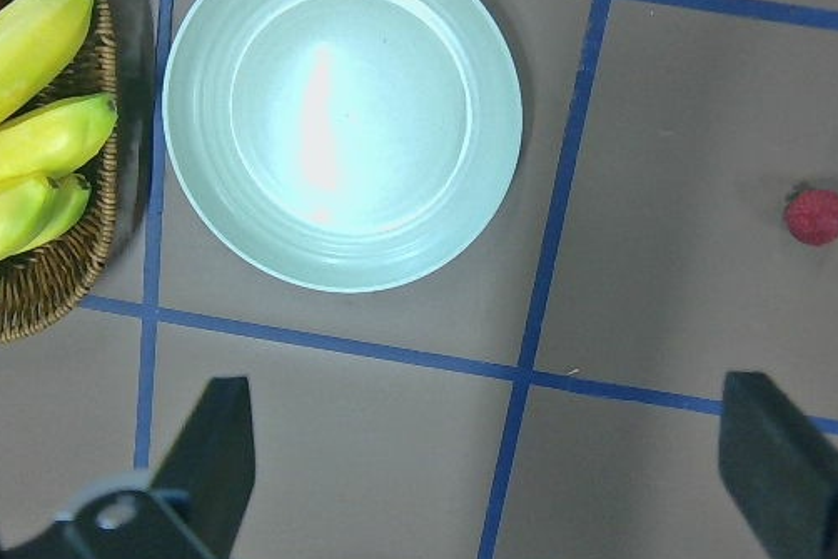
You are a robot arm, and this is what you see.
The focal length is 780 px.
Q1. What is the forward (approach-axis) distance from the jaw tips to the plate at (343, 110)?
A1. Roughly 29.4 centimeters

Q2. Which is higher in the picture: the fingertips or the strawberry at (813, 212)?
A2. The strawberry at (813, 212)

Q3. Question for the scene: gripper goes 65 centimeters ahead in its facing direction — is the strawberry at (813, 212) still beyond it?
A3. No

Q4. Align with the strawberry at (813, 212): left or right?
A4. Right

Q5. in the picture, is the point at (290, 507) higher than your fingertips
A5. No

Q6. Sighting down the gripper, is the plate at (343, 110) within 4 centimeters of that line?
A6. No

